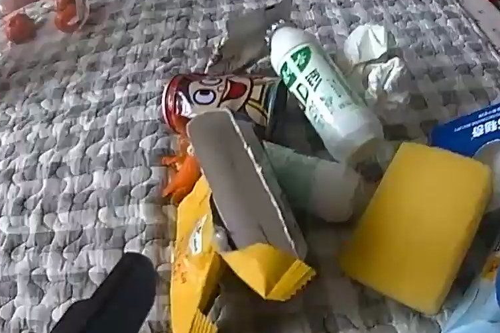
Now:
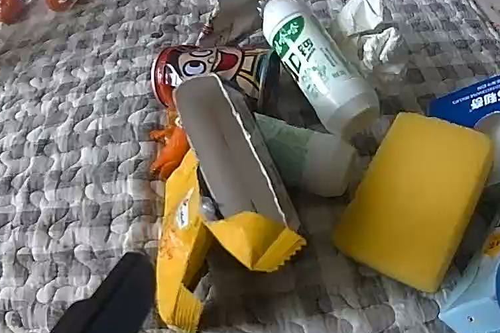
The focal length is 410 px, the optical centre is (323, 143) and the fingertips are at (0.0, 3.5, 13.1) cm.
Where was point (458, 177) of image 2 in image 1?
[458, 205]
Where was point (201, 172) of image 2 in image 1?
[214, 202]
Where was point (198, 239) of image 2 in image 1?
[212, 266]
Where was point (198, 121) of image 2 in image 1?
[210, 152]
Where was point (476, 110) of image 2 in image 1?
[477, 138]
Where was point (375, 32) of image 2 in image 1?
[380, 62]
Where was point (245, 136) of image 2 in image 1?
[256, 169]
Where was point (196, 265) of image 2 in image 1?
[210, 290]
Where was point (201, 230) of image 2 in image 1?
[215, 258]
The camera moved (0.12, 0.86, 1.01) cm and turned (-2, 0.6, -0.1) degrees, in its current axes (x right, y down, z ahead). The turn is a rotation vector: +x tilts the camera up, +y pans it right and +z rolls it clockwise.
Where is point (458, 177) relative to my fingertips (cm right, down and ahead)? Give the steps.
Same point in image 1: (458, 205)
Lens distortion: too large to triangulate
Depth ≈ 19.8 cm
Right of the camera ≈ 6.8 cm
Down from the camera ≈ 1.7 cm
From the fingertips = (right, down, depth) - fingertips = (6.8, 1.7, 19.8) - (0.0, 3.5, 13.1) = (6.8, -1.8, 6.7) cm
Is that point where the fingertips would close? no
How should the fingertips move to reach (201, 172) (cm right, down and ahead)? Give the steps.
Same point in image 1: (214, 202)
Lens distortion: too large to triangulate
Depth ≈ 18.8 cm
Right of the camera ≈ -5.8 cm
Down from the camera ≈ 1.4 cm
From the fingertips = (right, down, depth) - fingertips = (-5.8, 1.4, 18.8) - (0.0, 3.5, 13.1) = (-5.8, -2.1, 5.7) cm
Is that point where the fingertips would close? no
